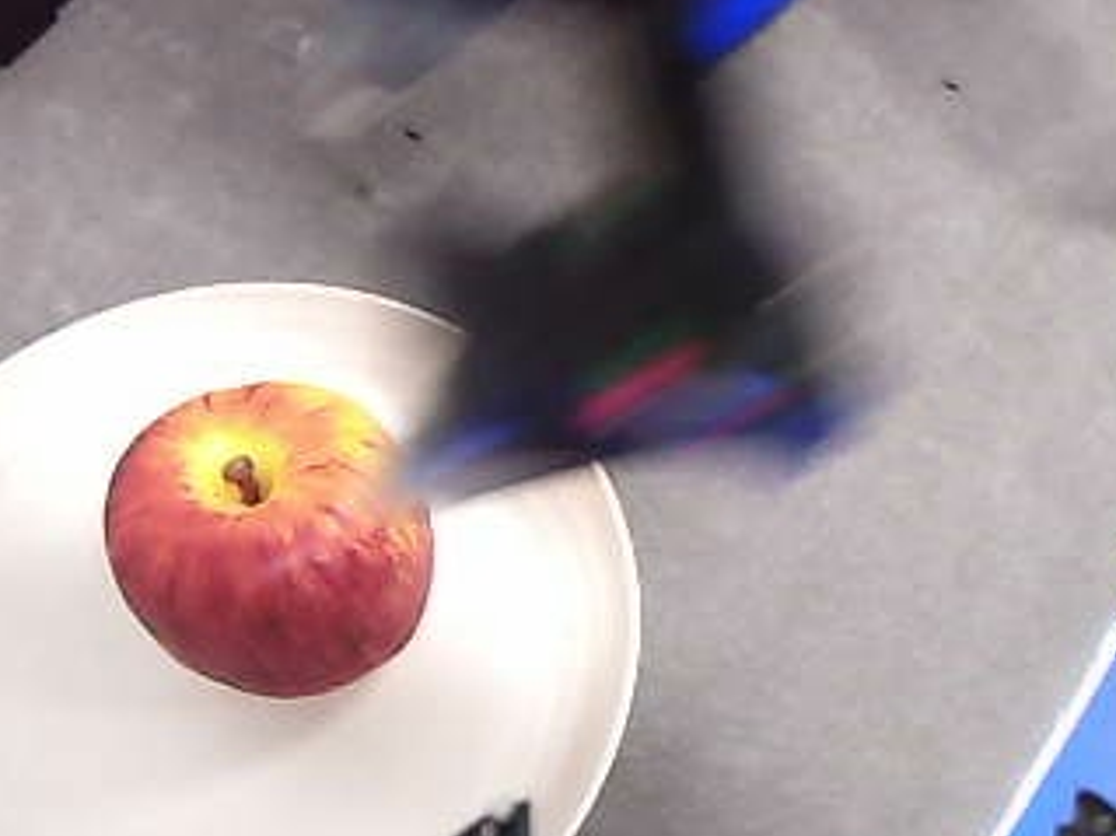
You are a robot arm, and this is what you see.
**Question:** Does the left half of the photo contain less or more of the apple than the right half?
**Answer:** more

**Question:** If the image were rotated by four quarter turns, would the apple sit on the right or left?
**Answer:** left

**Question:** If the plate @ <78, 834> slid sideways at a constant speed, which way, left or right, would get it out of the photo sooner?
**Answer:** left

